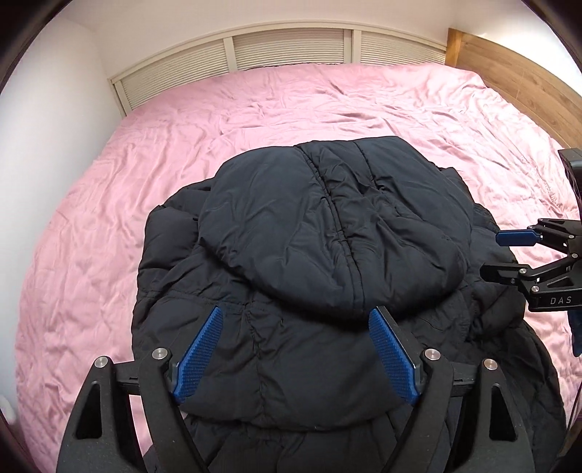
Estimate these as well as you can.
Determine whether the spot at column 257, row 277 or the spot at column 287, row 163 is closer to the camera.
The spot at column 257, row 277.
From where the camera is, is the spot at column 334, row 403 the more distant one compared to the spot at column 414, row 78?
No.
Does the gap between the lens and the spot at column 325, row 338 exceed 6cm?
Yes.
Give me the depth of the spot at column 471, row 264.
Around 19cm.
Find the distance between the spot at column 148, row 169 and the camera.
Around 41cm.
